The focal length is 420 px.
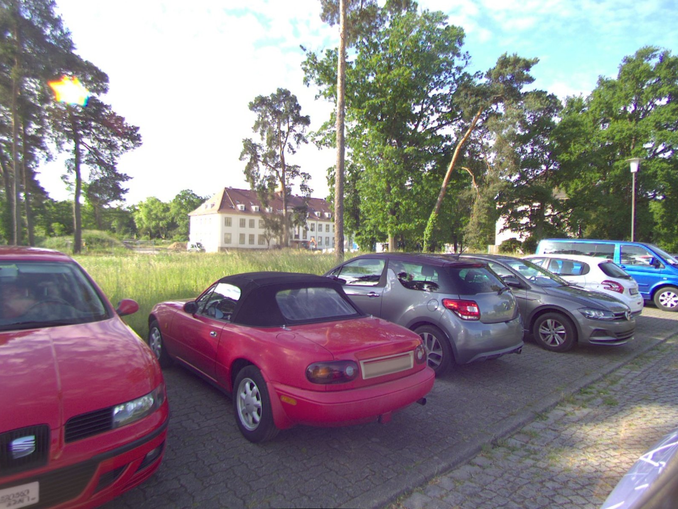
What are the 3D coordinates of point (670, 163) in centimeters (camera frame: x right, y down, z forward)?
(3680, -980, 4894)

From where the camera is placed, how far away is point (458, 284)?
514 centimetres

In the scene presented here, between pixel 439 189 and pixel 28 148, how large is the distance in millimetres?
39131

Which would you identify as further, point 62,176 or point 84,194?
point 84,194

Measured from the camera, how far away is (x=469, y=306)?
5020 millimetres

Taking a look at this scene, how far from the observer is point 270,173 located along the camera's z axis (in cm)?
5596

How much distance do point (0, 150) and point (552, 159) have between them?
193 ft

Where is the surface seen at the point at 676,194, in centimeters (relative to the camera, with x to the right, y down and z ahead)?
(4593, -792, 6011)

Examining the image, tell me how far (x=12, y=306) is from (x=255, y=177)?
5349 cm

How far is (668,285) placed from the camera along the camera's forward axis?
495 inches

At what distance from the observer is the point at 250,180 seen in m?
53.1

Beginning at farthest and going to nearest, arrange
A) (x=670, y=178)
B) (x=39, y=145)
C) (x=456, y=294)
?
(x=670, y=178)
(x=39, y=145)
(x=456, y=294)

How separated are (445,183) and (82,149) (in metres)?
34.7

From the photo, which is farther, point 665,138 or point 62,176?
point 665,138

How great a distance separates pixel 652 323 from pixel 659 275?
3541mm

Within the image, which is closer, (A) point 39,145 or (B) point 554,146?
(A) point 39,145

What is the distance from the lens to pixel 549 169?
5062 cm

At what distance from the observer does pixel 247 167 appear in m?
52.8

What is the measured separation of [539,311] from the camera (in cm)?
727

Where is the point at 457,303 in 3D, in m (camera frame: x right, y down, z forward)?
(1.39, 0.55, 5.09)

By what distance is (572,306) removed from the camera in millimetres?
6733

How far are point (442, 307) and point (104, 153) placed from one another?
47.5 meters

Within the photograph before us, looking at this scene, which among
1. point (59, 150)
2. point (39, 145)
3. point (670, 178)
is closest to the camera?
point (59, 150)
